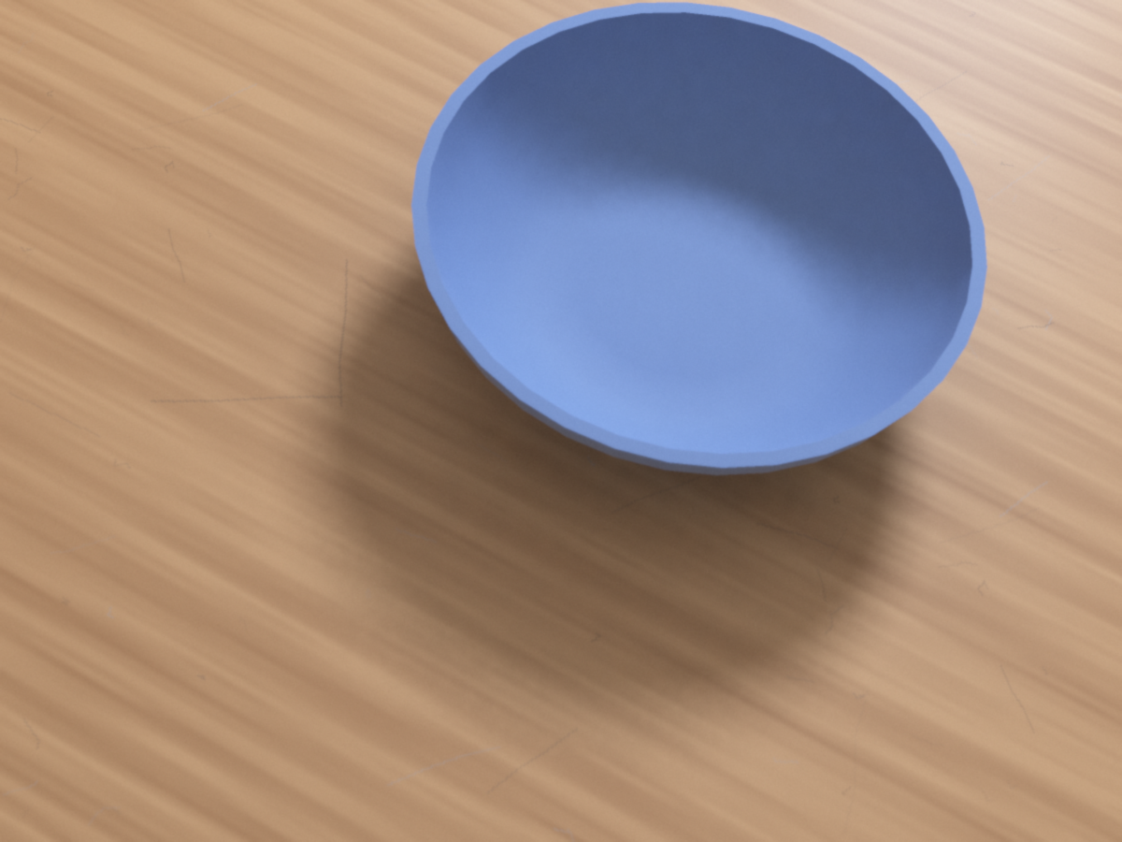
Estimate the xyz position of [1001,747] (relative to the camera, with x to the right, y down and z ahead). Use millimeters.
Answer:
(84, 62, 355)

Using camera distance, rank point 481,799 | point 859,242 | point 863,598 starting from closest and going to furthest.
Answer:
point 481,799 → point 863,598 → point 859,242

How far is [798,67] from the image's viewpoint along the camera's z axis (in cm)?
41.0

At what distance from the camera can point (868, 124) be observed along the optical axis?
0.41 m

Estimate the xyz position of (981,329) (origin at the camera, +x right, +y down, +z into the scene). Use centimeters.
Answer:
(9.1, -2.0, 40.5)

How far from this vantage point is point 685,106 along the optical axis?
415 mm

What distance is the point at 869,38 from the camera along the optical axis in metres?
0.45

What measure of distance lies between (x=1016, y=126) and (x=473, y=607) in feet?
0.59

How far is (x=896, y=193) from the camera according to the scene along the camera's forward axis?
1.319 feet

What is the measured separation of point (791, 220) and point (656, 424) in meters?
0.06

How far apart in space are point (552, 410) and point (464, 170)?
0.222ft

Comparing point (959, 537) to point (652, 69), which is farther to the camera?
point (652, 69)

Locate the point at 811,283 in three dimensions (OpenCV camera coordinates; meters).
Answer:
(0.054, -0.029, 0.402)

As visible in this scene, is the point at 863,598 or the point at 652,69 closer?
the point at 863,598

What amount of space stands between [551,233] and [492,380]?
5.8 centimetres

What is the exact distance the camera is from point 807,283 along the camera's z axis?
402mm

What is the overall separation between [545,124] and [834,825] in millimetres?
161

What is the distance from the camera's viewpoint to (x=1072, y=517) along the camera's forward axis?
1.256ft

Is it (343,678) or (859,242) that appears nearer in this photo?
(343,678)

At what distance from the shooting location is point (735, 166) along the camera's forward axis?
0.41 meters

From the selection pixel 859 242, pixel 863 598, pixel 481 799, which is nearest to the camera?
pixel 481 799

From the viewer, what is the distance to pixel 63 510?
362mm

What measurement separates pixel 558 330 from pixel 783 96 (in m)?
0.08
